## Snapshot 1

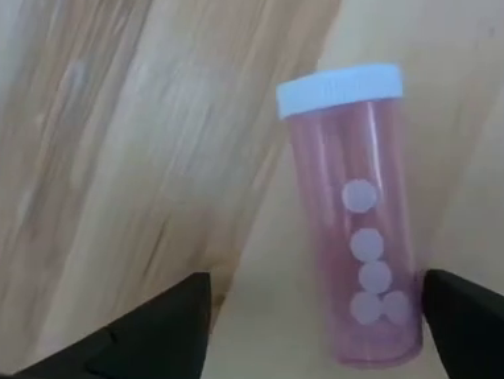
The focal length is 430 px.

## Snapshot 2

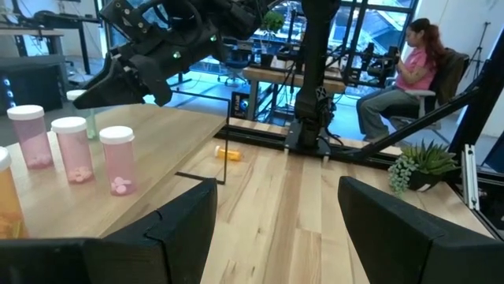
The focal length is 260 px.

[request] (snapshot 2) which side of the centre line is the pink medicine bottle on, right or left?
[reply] left
